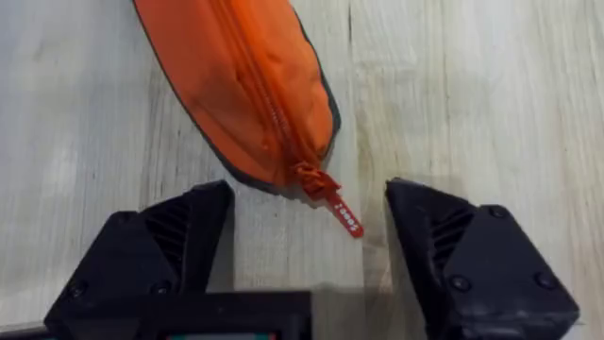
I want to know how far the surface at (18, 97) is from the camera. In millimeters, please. 224 mm
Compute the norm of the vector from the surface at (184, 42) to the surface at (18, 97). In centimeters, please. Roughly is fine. 13 cm
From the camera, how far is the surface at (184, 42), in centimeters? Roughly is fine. 19 cm
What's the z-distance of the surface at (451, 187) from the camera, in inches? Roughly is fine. 9 in
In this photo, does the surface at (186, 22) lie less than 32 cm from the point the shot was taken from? yes
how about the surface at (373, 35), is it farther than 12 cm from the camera yes
